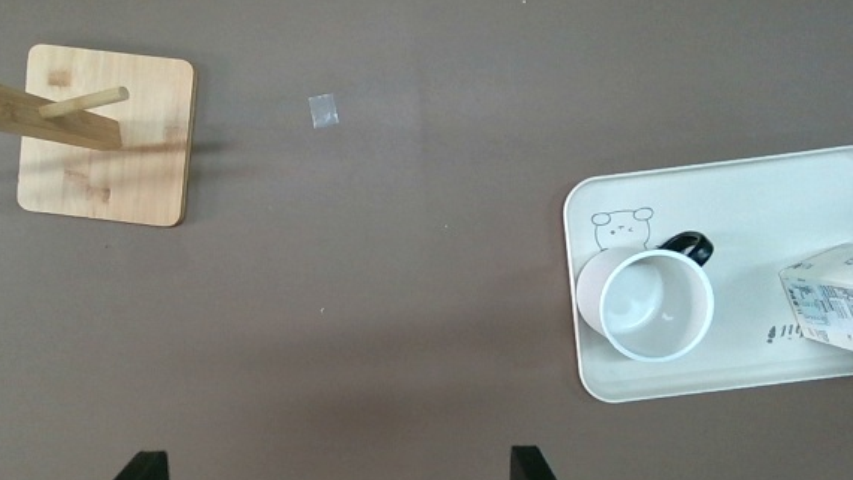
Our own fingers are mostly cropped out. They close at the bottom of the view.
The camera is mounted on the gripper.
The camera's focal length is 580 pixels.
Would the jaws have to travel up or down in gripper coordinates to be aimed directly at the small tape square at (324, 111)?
Shift up.
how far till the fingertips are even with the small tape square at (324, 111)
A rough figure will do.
I'd say 41 centimeters.
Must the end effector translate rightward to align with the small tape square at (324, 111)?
no
